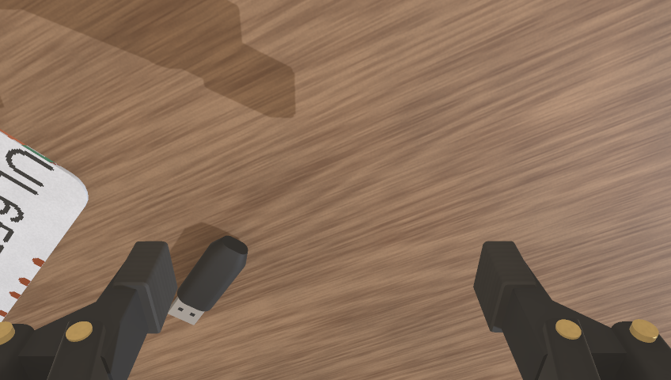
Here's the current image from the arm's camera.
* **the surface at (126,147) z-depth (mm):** 155
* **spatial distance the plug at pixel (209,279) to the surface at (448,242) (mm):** 91
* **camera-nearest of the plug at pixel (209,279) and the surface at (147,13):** surface at (147,13)
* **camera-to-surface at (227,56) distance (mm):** 138
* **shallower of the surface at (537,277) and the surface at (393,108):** surface at (393,108)
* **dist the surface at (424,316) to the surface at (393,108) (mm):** 96
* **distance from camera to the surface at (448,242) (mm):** 175
